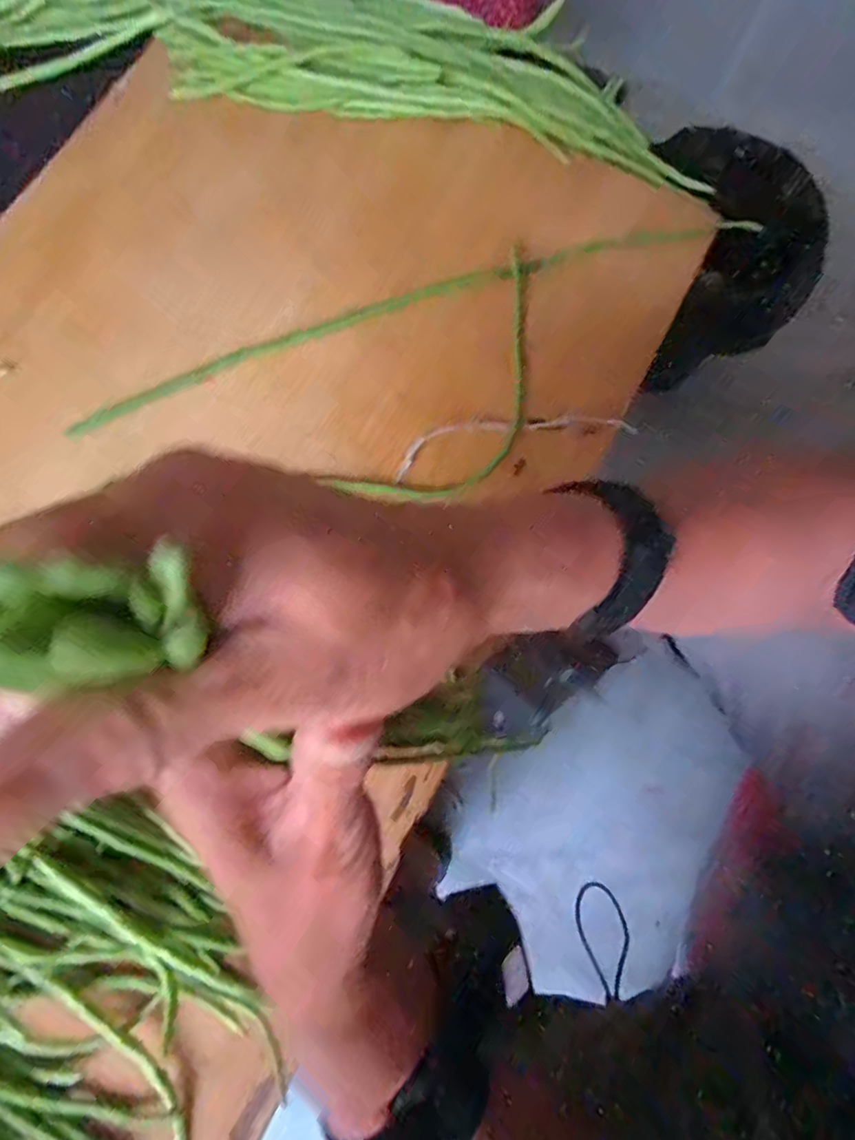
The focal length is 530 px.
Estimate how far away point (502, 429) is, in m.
0.39
